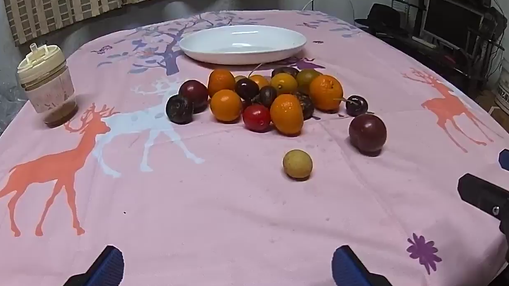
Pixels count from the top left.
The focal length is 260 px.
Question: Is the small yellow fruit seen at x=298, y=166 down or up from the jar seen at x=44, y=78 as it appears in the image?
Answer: down

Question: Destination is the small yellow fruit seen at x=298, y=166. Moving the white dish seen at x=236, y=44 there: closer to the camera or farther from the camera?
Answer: closer

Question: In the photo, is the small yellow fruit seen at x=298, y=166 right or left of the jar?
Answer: right

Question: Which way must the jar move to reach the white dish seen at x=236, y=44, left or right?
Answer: right

